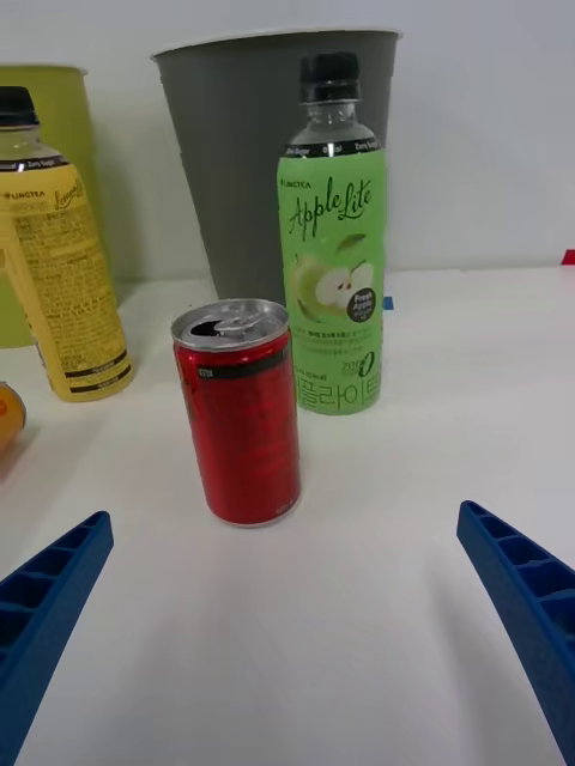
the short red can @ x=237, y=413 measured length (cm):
11.3
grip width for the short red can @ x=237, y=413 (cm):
4.9
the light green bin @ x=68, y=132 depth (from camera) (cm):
41.3
